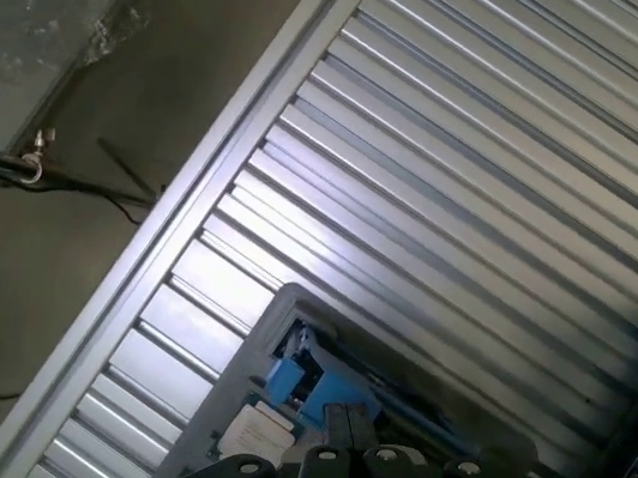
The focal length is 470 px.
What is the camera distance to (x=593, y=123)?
344 mm

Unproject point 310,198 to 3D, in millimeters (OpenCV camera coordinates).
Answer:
(-7, -30, 342)

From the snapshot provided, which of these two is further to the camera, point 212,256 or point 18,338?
point 18,338

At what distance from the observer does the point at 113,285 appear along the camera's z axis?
1.101 ft

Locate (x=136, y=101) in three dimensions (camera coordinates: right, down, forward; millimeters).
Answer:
(-465, -350, 1181)

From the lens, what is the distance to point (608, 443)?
0.325 metres

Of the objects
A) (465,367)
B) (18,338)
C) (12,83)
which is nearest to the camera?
(465,367)

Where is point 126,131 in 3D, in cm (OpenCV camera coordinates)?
(-48.7, -27.3, 117.6)

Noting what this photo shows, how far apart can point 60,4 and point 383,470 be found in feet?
4.021

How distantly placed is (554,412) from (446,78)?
253mm

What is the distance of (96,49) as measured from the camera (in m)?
1.077

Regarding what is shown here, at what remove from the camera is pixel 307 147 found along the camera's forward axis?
1.130 ft

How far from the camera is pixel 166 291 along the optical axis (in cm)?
33.8

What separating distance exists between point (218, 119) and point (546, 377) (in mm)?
300

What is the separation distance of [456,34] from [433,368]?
0.245 metres

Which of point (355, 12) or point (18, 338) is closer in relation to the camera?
point (355, 12)

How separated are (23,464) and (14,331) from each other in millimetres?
977

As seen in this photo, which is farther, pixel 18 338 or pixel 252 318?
pixel 18 338

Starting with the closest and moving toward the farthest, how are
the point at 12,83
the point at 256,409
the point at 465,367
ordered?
the point at 256,409 < the point at 465,367 < the point at 12,83

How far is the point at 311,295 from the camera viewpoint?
33.4 cm

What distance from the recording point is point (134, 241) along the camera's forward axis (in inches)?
13.29

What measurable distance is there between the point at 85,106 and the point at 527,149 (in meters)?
1.158

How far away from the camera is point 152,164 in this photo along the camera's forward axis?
46.01 inches
